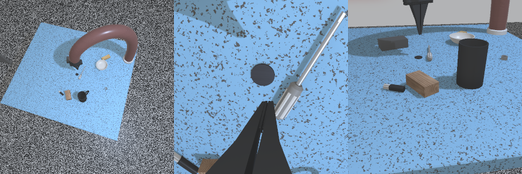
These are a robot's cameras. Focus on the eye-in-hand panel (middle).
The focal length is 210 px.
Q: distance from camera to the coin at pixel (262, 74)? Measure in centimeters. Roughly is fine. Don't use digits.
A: twenty-two centimetres
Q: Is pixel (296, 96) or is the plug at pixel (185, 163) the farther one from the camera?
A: the plug at pixel (185, 163)
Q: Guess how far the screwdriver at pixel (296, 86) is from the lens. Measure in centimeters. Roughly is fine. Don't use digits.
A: twenty-one centimetres
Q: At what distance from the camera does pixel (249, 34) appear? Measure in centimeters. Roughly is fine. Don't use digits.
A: twenty centimetres
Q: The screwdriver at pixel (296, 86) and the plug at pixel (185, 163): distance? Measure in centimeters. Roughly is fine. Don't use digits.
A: twenty-two centimetres
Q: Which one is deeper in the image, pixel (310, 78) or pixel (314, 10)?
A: pixel (310, 78)
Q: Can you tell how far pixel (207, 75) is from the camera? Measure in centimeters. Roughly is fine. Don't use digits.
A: twenty-three centimetres
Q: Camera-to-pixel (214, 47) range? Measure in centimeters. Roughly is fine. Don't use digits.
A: twenty-one centimetres
